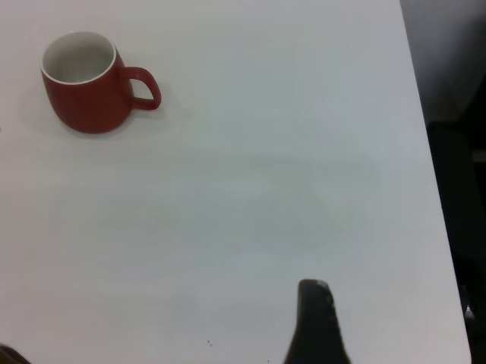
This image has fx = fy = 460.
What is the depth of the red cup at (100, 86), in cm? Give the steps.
Actual size ≈ 11.6 cm
Edges: (74, 32), (119, 125)
Size in pixels = √((119 − 74)² + (125 − 32)²) = 103 px
Distance from the camera = focal length × actual size ÷ size in pixels = 460 × 11.6 ÷ 103 = 51.8 cm
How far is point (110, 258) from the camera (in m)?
0.48
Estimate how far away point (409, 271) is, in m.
0.48
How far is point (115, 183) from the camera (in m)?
0.52
